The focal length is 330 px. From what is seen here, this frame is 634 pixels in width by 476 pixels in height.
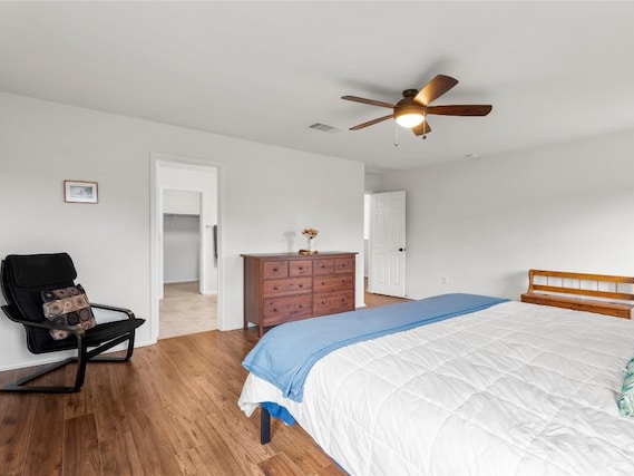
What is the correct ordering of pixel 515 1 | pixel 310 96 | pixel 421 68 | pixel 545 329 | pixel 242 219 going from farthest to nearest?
pixel 242 219 → pixel 310 96 → pixel 421 68 → pixel 545 329 → pixel 515 1

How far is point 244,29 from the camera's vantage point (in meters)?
2.03

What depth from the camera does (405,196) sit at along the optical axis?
6258mm

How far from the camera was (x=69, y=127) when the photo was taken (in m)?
3.33

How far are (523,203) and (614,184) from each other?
1.04 meters

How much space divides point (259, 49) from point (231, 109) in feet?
3.90

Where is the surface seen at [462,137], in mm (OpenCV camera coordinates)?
(1835, -1257, 4110)

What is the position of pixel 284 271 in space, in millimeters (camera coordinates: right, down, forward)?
(-394, 415, 4160)

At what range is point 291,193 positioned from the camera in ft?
16.1

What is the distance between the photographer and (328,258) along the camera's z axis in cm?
457

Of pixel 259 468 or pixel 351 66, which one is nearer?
pixel 259 468

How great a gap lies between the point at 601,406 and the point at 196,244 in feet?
26.7

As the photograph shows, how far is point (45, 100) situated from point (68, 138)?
361 millimetres

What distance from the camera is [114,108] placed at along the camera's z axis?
3.37 metres

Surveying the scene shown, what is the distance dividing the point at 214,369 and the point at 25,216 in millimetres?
2208

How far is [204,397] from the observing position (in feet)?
8.41

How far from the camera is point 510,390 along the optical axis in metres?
1.22

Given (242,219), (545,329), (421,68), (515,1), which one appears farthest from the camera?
(242,219)

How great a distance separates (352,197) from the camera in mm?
5640

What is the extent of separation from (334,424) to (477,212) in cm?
483

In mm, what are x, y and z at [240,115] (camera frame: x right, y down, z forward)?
(-789, -1268, 3484)
